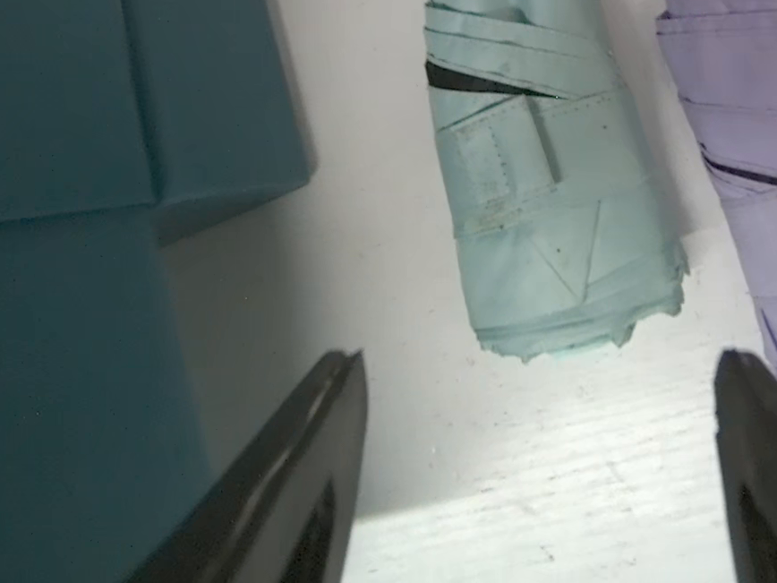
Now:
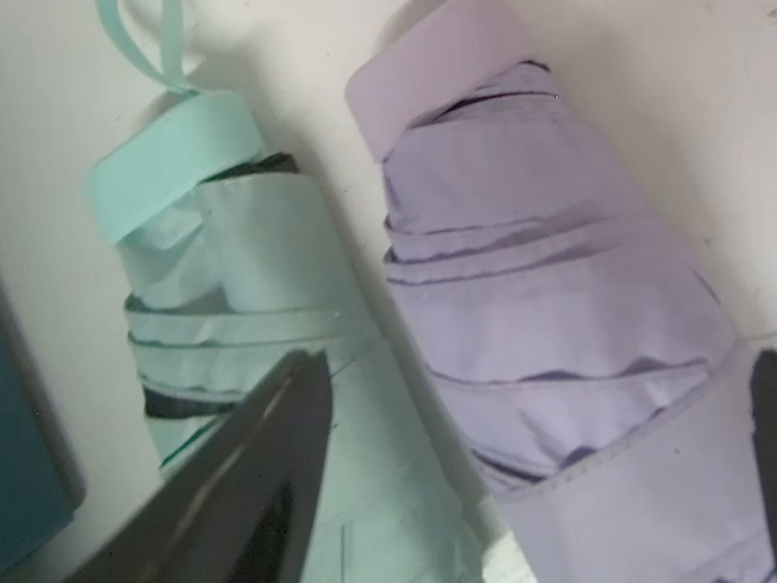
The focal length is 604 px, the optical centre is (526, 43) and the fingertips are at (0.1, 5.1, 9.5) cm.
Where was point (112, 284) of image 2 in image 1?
[384, 5]
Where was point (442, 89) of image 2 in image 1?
out of view
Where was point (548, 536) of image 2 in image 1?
out of view
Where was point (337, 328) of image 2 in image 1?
[611, 61]
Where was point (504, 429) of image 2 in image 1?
[764, 145]
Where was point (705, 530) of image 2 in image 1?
out of view
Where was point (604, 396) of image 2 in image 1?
out of view
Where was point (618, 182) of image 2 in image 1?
out of view
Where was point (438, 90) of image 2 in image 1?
out of view
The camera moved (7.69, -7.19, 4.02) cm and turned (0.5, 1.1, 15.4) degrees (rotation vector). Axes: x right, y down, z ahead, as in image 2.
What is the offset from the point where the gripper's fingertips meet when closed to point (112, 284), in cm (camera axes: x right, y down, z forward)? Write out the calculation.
Same point in image 1: (384, 5)
Lens distortion: small
Corrected for the turn = (384, 5) rotated by (-0.5, -1.1, -15.4) degrees = (368, 51)
Shift in x = 368 - 112 = 256 px
Pixels from centre = 368 - 526 = -158 px
Depth = (focal length * move right - pixels from centre * move ahead) / shift = (604 * 7.69 - (-158) * 4.02) / 256 = (4644.76 - (-635.16)) / 256 = 5279.92 / 256 = 20.6 cm
Right of the camera ~ -14.2 cm
Down from the camera ~ 7.7 cm
From the fingertips = (right, down, depth) - fingertips = (-14.2, 7.7, 20.6) - (0.1, 5.1, 9.5) = (-14.3, 2.6, 11.1) cm
Is that point where the fingertips would close? no
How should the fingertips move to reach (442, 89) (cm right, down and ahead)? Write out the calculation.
Same point in image 1: out of view, so can't triangulate
Estimated depth ~ 15.7 cm
Right of the camera = (x - centre x) * depth / focal length = (442 - 526) * 15.7 / 604 = -2.2 cm
Down from the camera = (y - centre y) * depth / focal length = (89 - 43) * 15.7 / 604 = 1.2 cm
From the fingertips = (right, down, depth) - fingertips = (-2.2, 1.2, 15.7) - (0.1, 5.1, 9.5) = (-2.3, -3.9, 6.2) cm
Is that point where the fingertips would close? no
